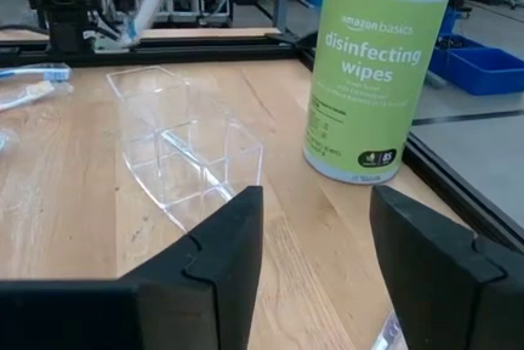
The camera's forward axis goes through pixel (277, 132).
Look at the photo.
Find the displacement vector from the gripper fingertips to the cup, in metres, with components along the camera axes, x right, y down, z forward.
[-0.109, 0.000, 0.309]
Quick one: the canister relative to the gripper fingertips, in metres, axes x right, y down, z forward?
[0.070, -0.079, 0.215]
